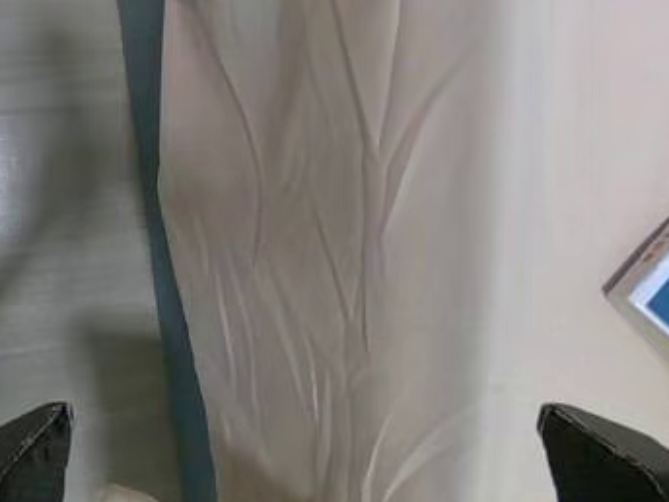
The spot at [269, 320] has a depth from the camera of 363 mm.
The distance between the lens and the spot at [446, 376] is 266 mm.
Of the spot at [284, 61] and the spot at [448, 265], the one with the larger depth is the spot at [284, 61].
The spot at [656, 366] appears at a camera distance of 268 mm.
